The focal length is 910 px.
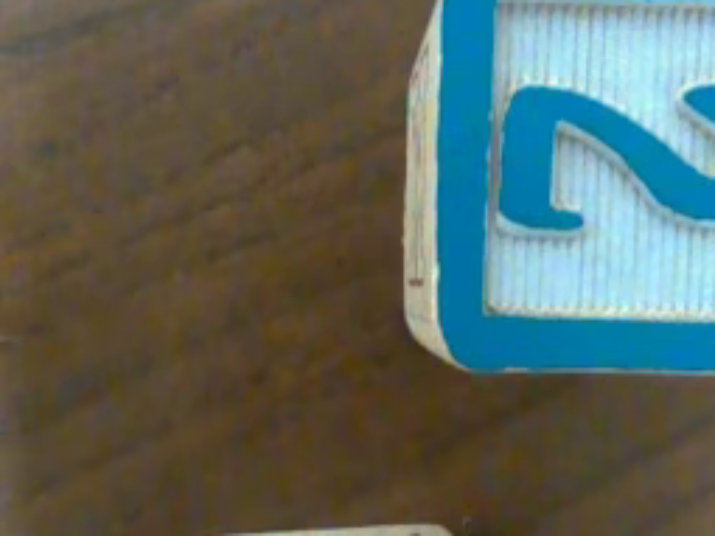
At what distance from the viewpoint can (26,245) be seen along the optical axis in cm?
9.7

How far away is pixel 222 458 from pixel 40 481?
0.067 feet

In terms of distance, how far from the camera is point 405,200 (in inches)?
3.88

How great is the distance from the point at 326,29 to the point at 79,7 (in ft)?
0.09

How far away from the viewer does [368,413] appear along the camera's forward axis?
0.320 ft

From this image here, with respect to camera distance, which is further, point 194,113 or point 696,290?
point 194,113

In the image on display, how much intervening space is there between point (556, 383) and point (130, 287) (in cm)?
4.7

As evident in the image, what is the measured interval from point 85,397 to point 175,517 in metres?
0.02

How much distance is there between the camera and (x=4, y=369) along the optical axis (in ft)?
0.32

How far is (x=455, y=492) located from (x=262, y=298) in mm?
30

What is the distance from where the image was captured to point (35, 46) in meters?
0.10

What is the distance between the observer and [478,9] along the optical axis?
0.222ft

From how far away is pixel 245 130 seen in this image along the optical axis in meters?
0.10

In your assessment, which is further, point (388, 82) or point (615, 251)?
point (388, 82)

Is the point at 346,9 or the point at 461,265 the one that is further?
the point at 346,9

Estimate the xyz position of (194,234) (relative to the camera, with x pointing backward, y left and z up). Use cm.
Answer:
(-9.8, 1.8, 0.3)

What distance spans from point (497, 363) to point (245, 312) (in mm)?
38

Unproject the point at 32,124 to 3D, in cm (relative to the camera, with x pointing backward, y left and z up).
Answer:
(-9.8, 3.5, 1.5)

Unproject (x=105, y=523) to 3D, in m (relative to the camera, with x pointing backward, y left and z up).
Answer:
(-0.096, 0.028, -0.028)

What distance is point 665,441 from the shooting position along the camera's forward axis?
0.10 m

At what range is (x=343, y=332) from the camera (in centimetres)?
9.8
